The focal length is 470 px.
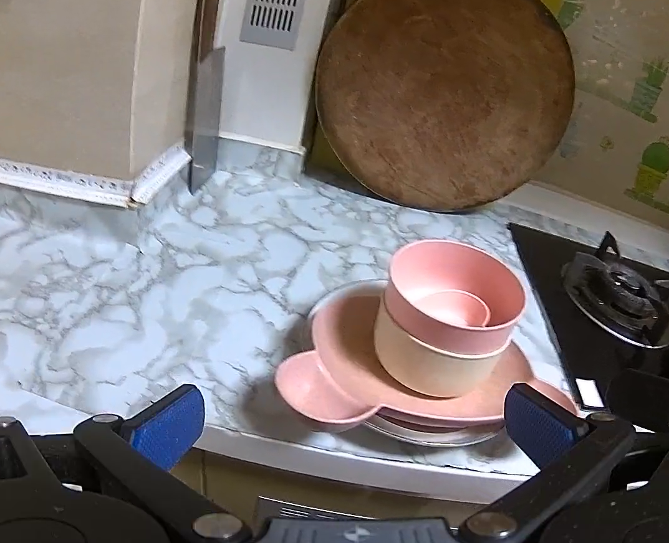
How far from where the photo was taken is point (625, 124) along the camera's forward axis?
27.73 inches

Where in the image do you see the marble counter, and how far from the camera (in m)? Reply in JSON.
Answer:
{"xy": [49, 286], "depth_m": 0.406}

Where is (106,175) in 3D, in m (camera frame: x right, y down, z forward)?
(-0.247, -0.103, 0.454)

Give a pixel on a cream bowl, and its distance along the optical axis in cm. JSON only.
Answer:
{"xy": [436, 360], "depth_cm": 33.1}

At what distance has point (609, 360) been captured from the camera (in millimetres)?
482

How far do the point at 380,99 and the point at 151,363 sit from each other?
0.448m

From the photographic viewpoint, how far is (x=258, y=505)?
38.0 centimetres

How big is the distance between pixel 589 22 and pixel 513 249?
1.383 feet

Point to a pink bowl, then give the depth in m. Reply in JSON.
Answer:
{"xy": [454, 292], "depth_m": 0.389}

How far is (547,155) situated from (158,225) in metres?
0.562

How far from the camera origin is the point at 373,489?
35.6 centimetres

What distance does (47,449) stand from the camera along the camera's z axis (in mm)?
84

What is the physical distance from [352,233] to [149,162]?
0.273m

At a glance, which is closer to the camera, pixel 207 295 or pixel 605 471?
pixel 605 471

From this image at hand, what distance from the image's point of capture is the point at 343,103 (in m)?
0.611

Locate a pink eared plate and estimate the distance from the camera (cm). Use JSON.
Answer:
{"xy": [336, 391], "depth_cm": 33.0}

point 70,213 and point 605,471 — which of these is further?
point 70,213

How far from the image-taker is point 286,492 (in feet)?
1.199

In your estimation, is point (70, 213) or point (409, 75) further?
point (409, 75)

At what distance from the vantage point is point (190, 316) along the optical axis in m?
0.421

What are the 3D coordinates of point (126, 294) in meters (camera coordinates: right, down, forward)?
(-0.204, 0.022, 0.424)
